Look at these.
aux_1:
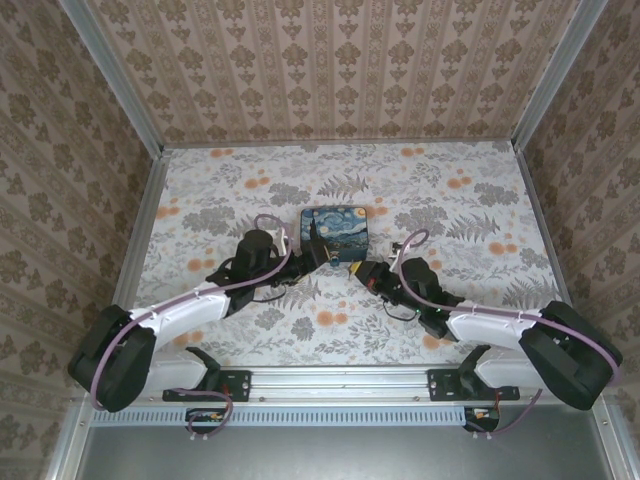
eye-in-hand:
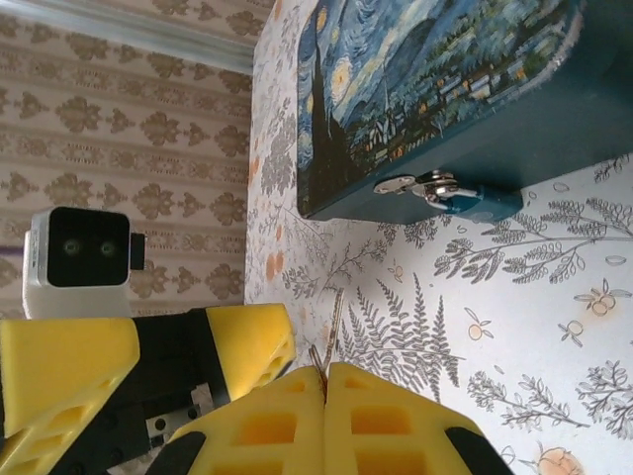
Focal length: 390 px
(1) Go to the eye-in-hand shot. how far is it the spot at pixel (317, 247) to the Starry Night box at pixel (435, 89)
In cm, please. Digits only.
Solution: 27.3
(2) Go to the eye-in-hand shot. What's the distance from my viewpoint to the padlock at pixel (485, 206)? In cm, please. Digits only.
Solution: 17.3
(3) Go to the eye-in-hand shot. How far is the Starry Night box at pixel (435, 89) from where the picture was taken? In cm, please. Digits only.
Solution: 12.6
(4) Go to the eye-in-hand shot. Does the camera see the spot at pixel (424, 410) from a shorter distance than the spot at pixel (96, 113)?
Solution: Yes
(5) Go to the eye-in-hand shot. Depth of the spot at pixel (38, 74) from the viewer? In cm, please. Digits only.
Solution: 65.9
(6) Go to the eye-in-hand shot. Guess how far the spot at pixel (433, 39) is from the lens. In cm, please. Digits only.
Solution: 12.9
